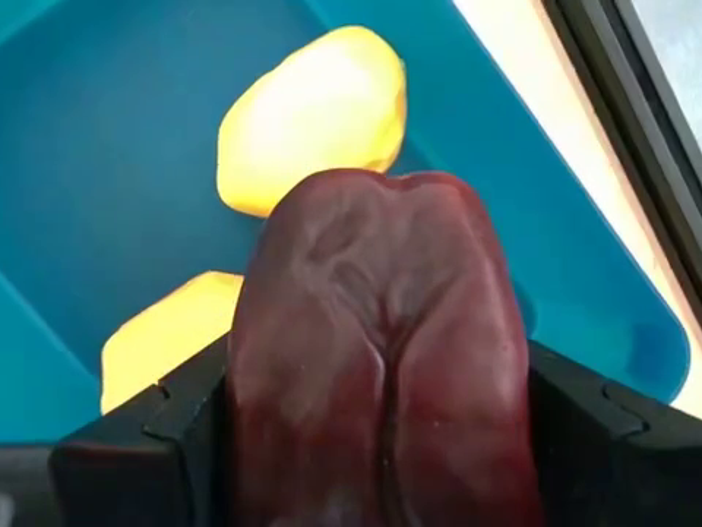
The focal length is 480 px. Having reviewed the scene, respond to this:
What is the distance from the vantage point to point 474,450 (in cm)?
6.7

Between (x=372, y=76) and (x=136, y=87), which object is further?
(x=136, y=87)

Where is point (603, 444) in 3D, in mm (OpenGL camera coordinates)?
(33, -24, -64)

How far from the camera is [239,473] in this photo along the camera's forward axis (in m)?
0.069

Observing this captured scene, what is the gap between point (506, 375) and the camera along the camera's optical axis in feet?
0.231

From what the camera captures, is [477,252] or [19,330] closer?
[477,252]

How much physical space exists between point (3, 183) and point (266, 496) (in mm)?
181

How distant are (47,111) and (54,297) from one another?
0.074 metres

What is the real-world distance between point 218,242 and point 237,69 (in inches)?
2.83

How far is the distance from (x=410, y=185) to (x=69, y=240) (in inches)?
6.31

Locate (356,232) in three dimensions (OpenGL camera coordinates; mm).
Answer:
(1, 5, -79)

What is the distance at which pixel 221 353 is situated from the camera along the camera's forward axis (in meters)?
0.085

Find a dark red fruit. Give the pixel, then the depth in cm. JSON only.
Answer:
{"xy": [375, 322], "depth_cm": 7.3}

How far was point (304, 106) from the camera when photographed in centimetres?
15.3

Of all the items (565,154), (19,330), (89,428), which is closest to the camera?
(89,428)

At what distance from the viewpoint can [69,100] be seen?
18.3 cm

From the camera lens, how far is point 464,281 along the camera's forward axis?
75mm

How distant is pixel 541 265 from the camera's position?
19.5 cm
